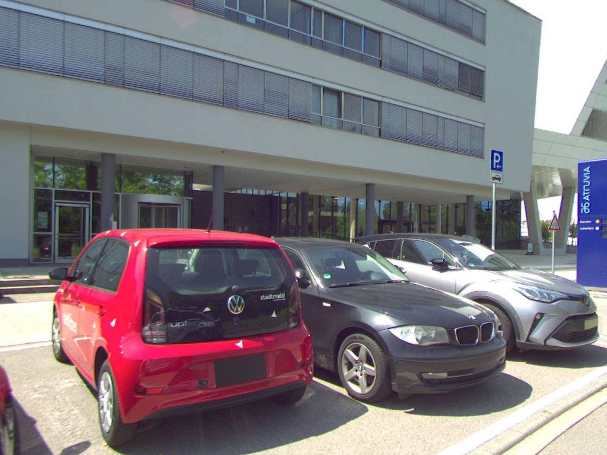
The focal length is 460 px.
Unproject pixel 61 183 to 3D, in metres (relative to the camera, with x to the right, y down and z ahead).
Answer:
(-8.91, -1.57, 16.95)

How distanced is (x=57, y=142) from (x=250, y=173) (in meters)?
8.05

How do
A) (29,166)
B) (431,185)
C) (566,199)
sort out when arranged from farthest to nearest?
(566,199) → (431,185) → (29,166)

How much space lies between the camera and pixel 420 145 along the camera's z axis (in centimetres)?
2413

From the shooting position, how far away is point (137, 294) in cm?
307

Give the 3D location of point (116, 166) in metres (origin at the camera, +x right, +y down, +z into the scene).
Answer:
(-7.76, -2.43, 19.16)

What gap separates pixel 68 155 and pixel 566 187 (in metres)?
47.1

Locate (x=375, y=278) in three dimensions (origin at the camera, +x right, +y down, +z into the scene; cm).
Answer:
(77, 53, 495)

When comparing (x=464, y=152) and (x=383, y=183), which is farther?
(x=464, y=152)

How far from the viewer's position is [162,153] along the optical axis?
55.9 feet

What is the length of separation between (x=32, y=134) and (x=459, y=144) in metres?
20.7

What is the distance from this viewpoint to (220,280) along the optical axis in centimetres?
342

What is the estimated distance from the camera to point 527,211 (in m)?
44.2

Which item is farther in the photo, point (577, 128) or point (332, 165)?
point (577, 128)

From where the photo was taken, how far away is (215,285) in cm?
343

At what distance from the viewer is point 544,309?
553 cm

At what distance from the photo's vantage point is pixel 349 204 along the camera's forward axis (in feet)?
117

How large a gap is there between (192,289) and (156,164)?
16499 mm

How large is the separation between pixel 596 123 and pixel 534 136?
35.4 ft

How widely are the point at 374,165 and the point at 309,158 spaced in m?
3.78

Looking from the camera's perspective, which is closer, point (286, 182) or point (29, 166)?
point (29, 166)

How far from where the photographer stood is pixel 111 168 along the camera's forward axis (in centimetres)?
1627

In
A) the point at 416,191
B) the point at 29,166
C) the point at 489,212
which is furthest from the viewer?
the point at 489,212
